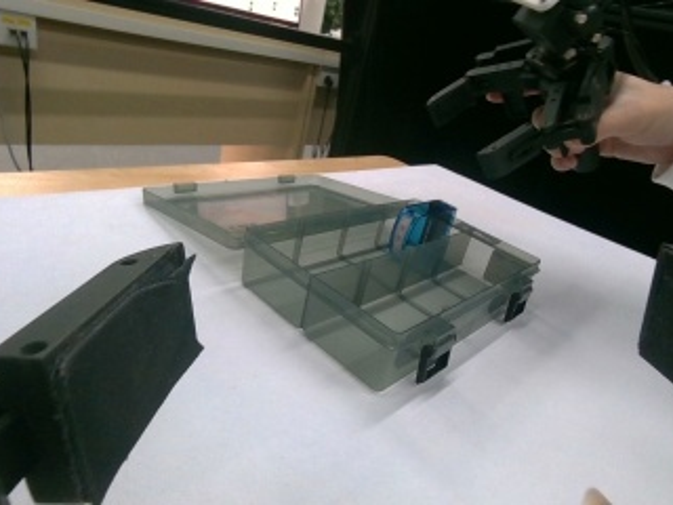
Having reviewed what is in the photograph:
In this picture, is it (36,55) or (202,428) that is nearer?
(202,428)

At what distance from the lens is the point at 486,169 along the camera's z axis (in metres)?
0.301

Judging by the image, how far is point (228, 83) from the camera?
1595 mm

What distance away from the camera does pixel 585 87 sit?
0.288m

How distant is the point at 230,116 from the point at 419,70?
0.772 meters

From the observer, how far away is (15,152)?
1377mm

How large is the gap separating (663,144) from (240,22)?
1412mm

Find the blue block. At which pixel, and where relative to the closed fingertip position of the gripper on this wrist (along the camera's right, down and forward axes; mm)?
(421, 224), offset (54, -26, 270)

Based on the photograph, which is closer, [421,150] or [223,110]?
[421,150]

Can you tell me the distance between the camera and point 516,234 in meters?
0.527

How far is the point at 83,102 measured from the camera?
4.591 feet

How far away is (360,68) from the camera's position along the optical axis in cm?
136.6

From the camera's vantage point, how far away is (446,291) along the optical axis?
365 millimetres

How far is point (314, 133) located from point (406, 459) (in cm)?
176.0

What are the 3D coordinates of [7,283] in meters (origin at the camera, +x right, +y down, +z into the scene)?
(-0.188, 0.018, 0.273)

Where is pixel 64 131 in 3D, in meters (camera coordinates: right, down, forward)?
(-0.809, -0.361, 1.414)

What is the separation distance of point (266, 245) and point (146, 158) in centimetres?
145.5

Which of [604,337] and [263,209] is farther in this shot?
[263,209]
